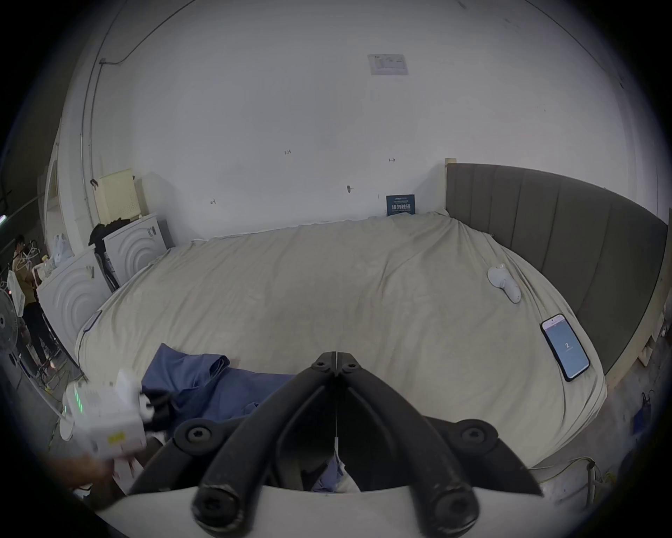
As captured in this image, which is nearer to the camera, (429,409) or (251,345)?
(429,409)

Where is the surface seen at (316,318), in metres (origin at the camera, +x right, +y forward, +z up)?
(-0.042, 0.425, -0.108)

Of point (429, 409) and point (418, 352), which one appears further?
point (418, 352)

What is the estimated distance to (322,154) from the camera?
104.7 centimetres

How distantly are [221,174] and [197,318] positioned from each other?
112.0cm

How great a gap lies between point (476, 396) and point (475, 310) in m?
0.198

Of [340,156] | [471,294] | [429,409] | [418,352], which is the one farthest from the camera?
[340,156]

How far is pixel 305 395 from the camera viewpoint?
0.069 m

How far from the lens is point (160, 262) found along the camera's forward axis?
0.965 metres

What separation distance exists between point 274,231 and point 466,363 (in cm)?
109.4

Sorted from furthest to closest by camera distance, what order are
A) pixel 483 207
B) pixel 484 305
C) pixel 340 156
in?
pixel 340 156 > pixel 483 207 > pixel 484 305

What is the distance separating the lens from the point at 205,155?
42.02 inches

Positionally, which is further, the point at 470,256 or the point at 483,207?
the point at 483,207

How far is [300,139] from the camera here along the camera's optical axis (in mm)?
1007

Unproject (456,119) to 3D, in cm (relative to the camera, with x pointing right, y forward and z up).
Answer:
(72.3, 82.8, 90.1)

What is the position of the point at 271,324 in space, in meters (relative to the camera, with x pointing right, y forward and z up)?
(-0.146, 0.424, -0.123)

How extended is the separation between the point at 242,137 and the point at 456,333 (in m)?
1.455

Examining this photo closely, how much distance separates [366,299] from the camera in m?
0.456

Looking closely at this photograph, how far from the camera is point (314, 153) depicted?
1046 mm

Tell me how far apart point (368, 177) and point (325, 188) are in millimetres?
263

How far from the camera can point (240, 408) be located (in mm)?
249

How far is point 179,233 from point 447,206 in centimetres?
205.7

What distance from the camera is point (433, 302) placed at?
409 millimetres
